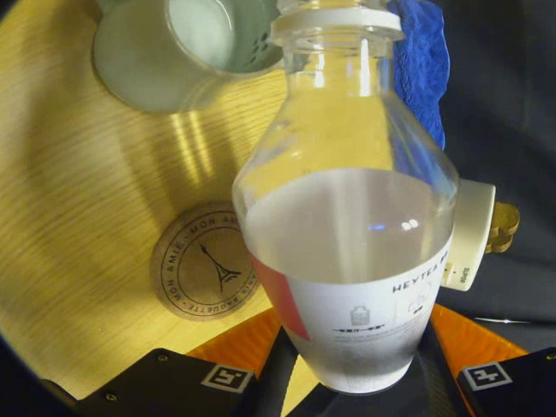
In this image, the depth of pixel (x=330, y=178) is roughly 59mm.
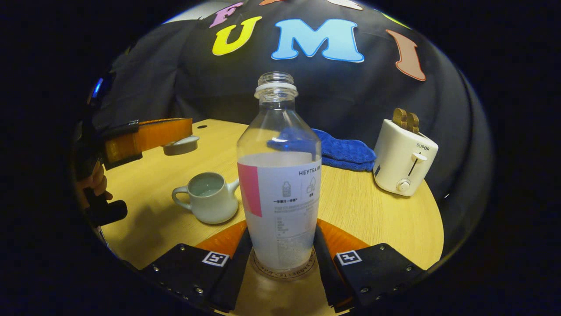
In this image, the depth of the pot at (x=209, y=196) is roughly 162mm.
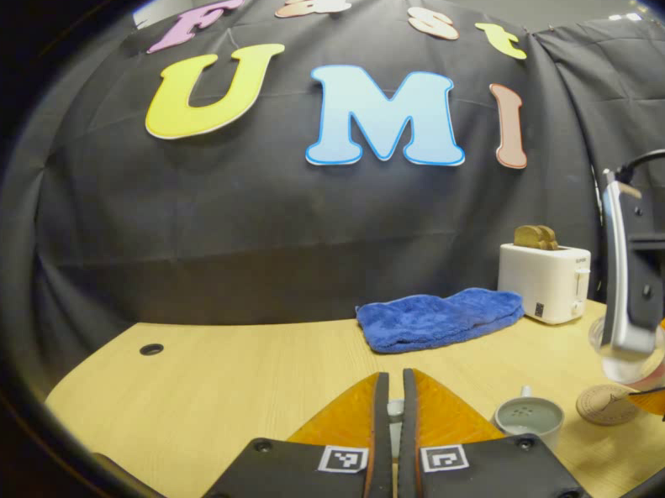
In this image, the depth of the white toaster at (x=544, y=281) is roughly 445mm.
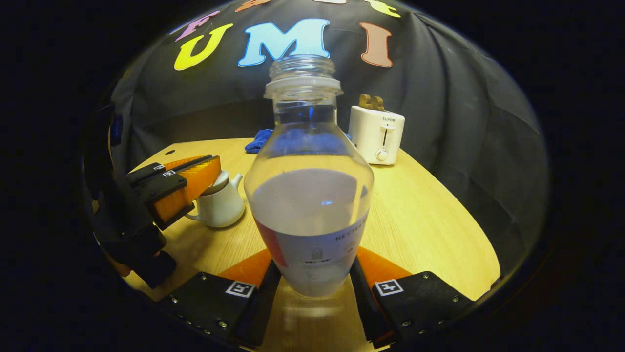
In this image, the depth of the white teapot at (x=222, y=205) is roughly 190mm.
